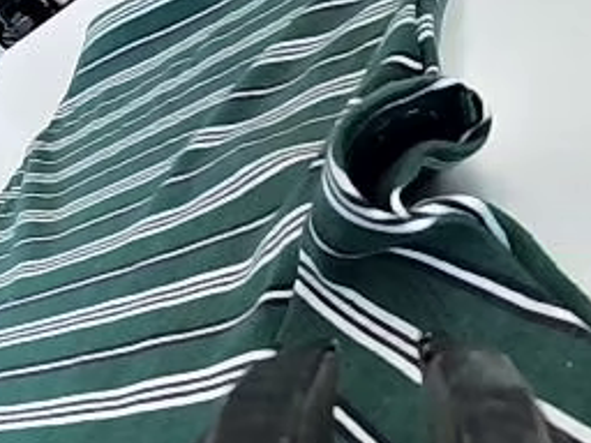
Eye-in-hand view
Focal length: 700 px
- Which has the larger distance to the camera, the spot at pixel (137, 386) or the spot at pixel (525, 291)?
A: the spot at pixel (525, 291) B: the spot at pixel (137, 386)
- B
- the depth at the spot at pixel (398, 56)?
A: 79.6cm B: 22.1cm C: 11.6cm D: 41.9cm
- B
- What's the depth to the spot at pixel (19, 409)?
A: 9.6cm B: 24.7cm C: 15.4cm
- B
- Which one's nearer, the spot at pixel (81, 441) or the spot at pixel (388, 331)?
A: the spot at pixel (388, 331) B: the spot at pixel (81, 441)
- A
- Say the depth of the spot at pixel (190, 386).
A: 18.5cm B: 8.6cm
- A
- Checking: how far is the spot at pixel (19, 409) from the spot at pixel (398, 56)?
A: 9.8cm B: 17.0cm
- B
